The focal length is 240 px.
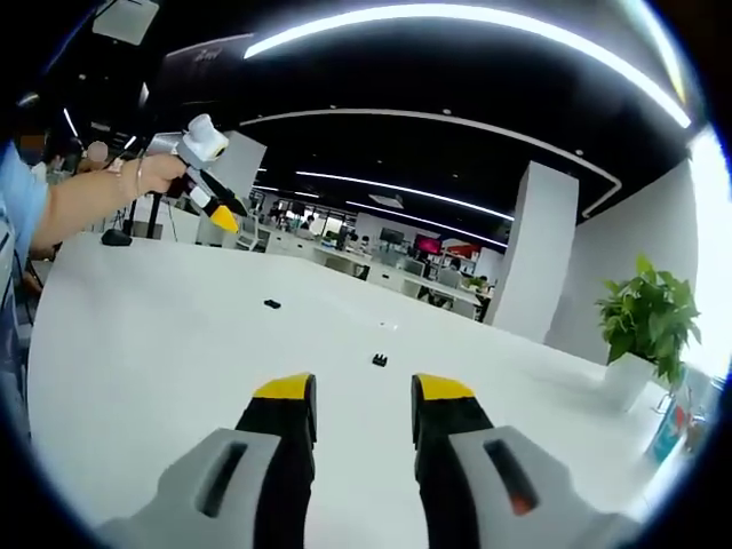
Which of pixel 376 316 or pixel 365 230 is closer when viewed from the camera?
pixel 376 316

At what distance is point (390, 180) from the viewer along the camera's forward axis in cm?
441.9

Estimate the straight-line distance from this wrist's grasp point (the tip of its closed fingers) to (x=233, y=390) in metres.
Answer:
0.15

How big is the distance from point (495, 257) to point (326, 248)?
319.5 centimetres

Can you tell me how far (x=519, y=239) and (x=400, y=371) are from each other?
2.52 m

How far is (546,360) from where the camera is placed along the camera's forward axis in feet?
1.88

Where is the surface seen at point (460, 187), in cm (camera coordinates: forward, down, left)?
(381.9, -150.8, -165.9)

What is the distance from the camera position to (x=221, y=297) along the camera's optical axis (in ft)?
1.21

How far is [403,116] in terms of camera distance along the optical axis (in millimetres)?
2490

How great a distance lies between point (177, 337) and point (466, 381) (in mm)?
412

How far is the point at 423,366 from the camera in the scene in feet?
1.20

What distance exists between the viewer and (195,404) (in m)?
0.14

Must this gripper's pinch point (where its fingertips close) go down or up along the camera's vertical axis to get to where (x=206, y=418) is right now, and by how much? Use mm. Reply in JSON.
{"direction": "down", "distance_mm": 55}

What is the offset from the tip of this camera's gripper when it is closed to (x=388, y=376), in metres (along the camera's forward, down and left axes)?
(0.175, 0.084, -0.019)

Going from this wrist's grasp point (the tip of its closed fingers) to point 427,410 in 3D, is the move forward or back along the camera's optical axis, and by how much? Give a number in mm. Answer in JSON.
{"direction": "back", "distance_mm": 52}

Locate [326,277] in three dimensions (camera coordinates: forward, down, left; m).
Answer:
(0.934, 0.017, 0.153)

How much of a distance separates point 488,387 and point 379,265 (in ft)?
8.17

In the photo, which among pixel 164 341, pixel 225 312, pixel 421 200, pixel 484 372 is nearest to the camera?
pixel 164 341

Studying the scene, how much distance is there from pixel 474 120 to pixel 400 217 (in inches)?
105.32

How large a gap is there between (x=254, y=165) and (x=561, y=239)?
5239 millimetres

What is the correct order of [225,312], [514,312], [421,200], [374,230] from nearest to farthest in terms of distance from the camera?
1. [225,312]
2. [514,312]
3. [421,200]
4. [374,230]

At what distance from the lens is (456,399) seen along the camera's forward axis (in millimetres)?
79

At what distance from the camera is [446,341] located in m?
0.55

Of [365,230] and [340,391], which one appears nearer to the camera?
[340,391]

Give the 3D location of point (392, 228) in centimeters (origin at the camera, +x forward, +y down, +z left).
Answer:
(465.5, -87.6, -53.1)

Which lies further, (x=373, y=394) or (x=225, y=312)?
(x=225, y=312)

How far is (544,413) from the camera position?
9.96 inches
